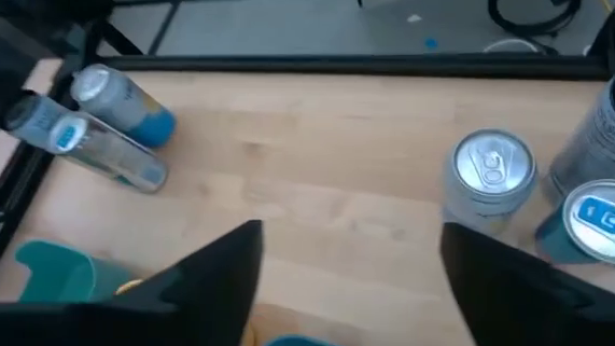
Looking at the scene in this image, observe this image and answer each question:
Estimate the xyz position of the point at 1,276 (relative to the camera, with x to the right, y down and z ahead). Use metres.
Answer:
(-0.453, 0.153, 0.530)

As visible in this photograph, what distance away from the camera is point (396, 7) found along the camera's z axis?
1597 millimetres

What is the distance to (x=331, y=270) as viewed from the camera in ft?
1.227

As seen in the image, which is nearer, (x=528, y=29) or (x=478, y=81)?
(x=478, y=81)

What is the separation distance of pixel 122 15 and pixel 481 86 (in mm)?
2602

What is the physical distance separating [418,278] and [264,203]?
0.649 feet

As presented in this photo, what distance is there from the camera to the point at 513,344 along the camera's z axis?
2.82 inches

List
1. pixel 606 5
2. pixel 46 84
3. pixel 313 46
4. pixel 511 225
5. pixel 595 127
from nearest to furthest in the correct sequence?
1. pixel 595 127
2. pixel 511 225
3. pixel 46 84
4. pixel 606 5
5. pixel 313 46

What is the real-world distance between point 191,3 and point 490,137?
229.9 cm

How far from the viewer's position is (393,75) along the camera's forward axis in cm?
43.9

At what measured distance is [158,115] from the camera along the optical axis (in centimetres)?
49.3

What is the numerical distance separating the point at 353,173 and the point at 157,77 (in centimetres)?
38.9

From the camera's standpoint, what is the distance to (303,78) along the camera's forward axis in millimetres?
486

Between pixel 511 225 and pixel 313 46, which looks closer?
pixel 511 225

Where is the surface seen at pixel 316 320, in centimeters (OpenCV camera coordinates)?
(0.9, 15.2, 36.0)

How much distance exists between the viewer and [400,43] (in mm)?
1516

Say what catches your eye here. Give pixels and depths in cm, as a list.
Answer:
- silver-topped can [492, 170]: 24.5 cm
- blue-tabbed can [606, 224]: 19.6 cm

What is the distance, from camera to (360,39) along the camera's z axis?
5.239 feet
